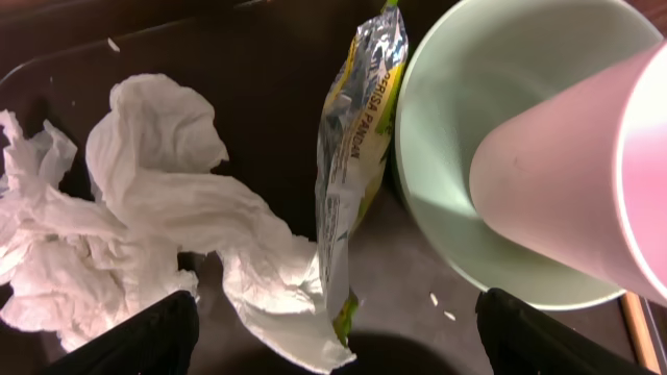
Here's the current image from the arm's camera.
Q1. how much the gripper must go left-right, up-down and front-back for touching the green bowl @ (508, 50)?
A1. 7.8 centimetres to the right / 6.1 centimetres up / 9.3 centimetres forward.

